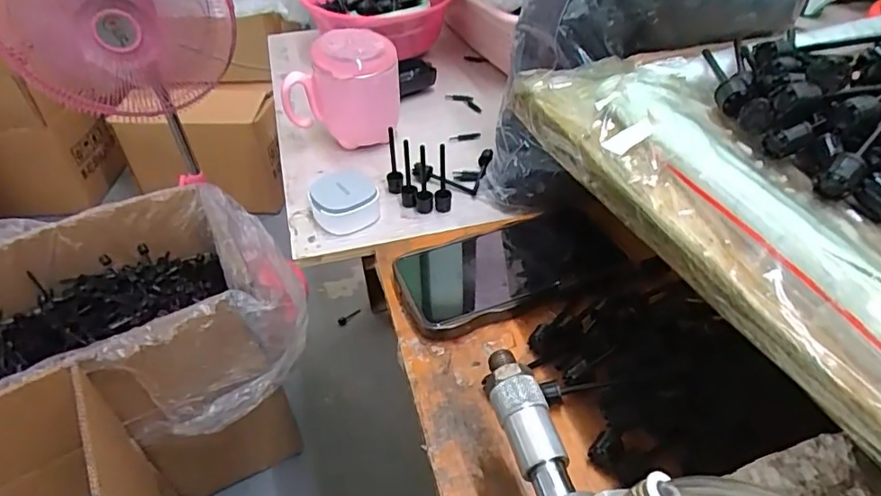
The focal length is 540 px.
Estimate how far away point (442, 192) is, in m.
0.449
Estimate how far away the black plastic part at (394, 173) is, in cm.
47.5
